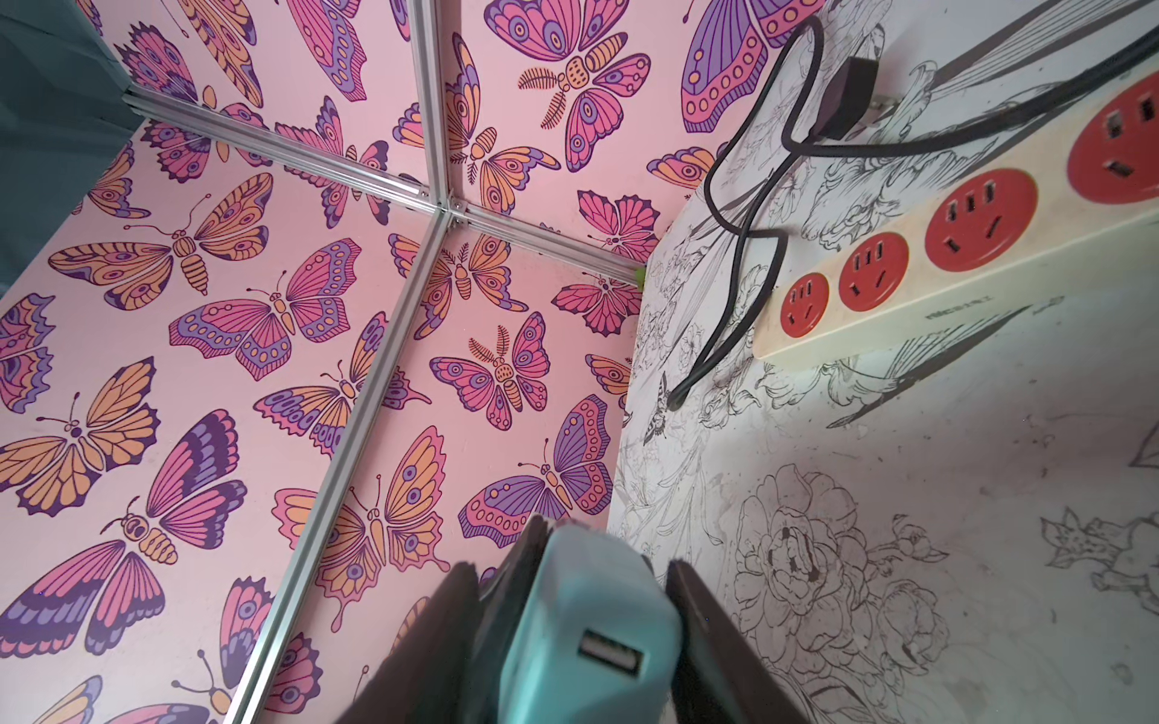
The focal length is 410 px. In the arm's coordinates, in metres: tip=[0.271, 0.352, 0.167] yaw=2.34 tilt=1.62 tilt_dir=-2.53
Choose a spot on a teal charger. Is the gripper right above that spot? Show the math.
Teal charger: pixel (583, 614)
Spot straight below the gripper: below the image
Offset right in the image ~ 0.014 m
Offset up in the image ~ -0.020 m (measured parallel to the ground, though from here the point appears above the landing spot)
Image right, in the arm's axes = (cos(yaw), sin(yaw)) = (cos(2.34), sin(2.34)) = (-0.696, 0.718)
Image up, in the arm's axes = (-sin(yaw), cos(yaw)) = (-0.718, -0.696)
Move = offset right * image right + offset up * image up = 0.014 * (-0.696, 0.718) + (-0.020) * (-0.718, -0.696) = (0.005, 0.024) m
Goal = tip + move = (0.271, 0.352) + (0.005, 0.024) = (0.276, 0.376) m
Distance to move = sqrt(0.005**2 + 0.024**2) = 0.025 m
Lined up (within 0.02 m)? 0.025 >= 0.02, so no
